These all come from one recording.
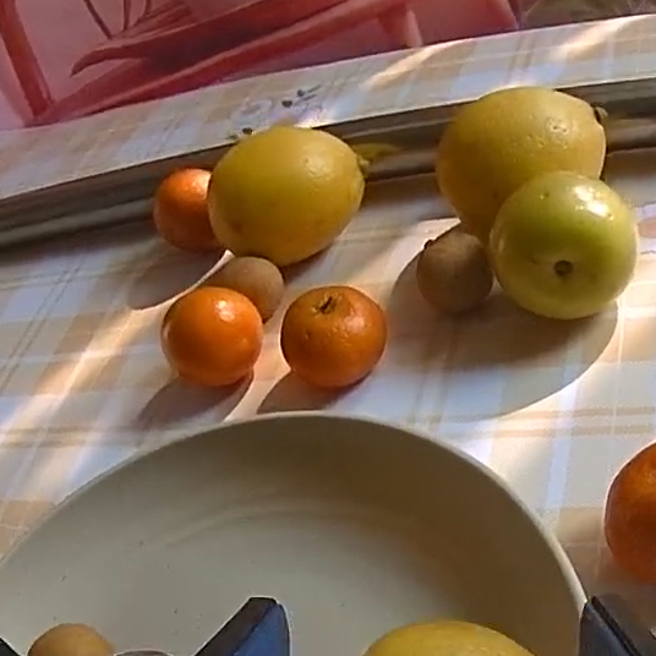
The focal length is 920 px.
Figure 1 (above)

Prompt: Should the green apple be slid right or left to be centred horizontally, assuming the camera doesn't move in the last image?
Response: left

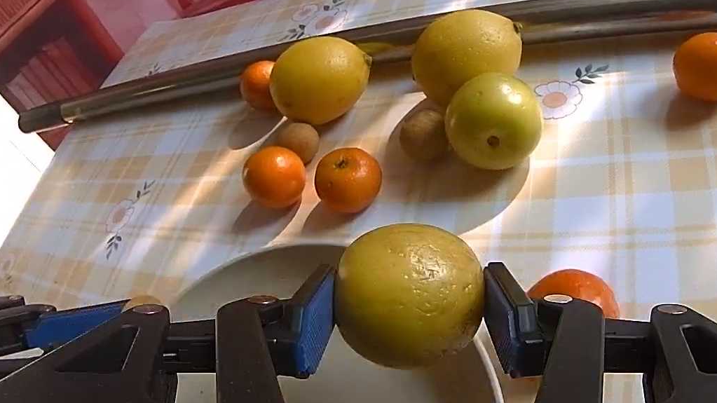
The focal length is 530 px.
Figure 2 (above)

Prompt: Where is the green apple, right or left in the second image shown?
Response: right

